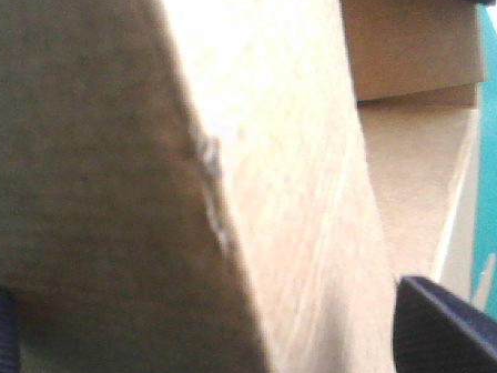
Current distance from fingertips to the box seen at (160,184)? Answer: roughly 51 mm
